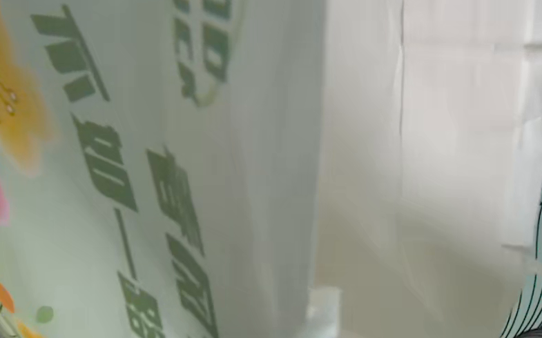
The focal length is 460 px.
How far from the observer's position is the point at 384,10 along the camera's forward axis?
0.189m

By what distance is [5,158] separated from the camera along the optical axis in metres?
0.152

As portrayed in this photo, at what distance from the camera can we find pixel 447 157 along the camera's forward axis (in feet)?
0.649

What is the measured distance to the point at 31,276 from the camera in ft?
0.578

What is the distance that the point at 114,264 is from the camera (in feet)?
0.424

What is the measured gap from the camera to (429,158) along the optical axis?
20.2cm

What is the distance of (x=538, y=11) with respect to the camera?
0.538 feet

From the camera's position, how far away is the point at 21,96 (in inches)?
5.05

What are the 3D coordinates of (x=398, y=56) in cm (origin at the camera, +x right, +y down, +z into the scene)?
(5.4, -4.4, 19.4)

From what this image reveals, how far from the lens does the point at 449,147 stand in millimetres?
196
